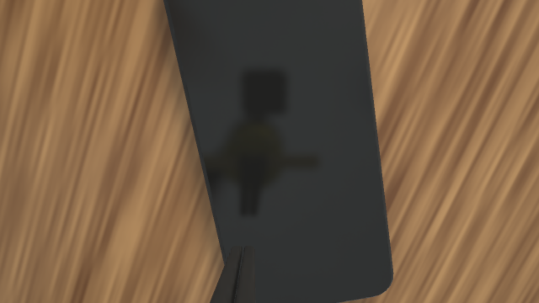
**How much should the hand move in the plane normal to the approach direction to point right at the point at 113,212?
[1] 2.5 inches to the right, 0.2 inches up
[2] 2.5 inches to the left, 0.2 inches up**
[2] 2.5 inches to the left, 0.2 inches up

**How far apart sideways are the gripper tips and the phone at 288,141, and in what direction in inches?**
0.7 inches to the right

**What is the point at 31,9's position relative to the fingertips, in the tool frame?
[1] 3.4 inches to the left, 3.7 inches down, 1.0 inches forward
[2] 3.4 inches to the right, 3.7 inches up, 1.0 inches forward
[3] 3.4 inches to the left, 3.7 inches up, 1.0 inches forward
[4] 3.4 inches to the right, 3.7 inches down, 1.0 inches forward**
[3] 3.4 inches to the left, 3.7 inches up, 1.0 inches forward

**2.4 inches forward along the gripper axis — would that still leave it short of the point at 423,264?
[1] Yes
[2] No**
[2] No

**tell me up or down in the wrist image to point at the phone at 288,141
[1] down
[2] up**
[2] up

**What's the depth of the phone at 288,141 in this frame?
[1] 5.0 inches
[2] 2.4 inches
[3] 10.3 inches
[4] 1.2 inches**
[1] 5.0 inches

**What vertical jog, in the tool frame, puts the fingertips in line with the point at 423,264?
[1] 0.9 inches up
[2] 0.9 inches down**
[2] 0.9 inches down

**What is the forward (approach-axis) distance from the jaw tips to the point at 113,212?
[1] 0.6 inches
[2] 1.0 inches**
[2] 1.0 inches

